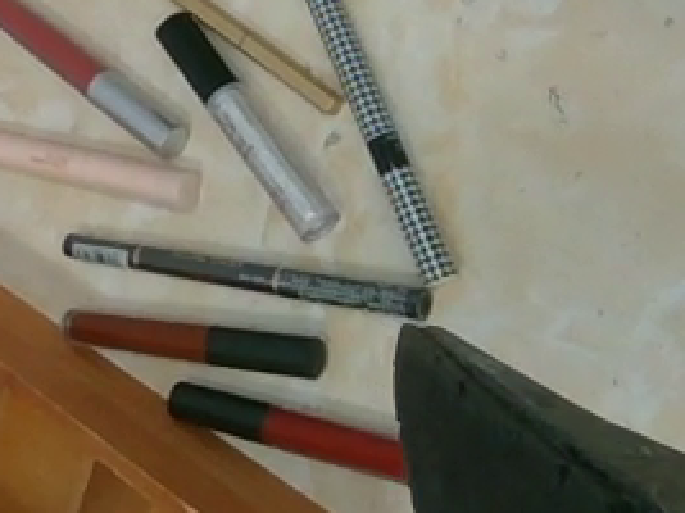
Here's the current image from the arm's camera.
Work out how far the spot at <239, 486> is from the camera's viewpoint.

35.3 centimetres, roughly.

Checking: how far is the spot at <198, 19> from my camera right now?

About 37.3 centimetres from the camera.

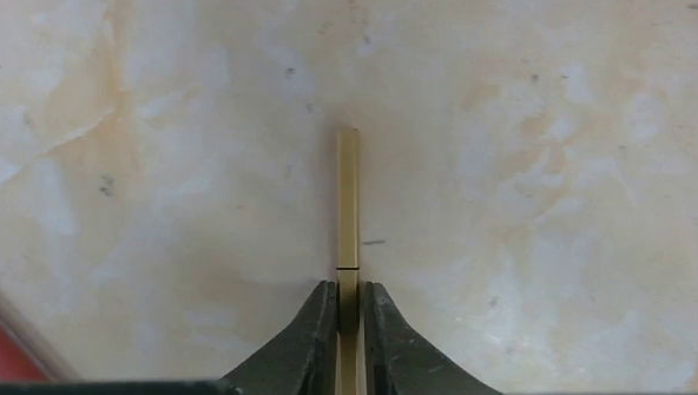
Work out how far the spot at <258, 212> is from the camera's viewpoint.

15.4 centimetres, roughly.

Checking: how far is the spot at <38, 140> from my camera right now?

About 15.9 centimetres from the camera.

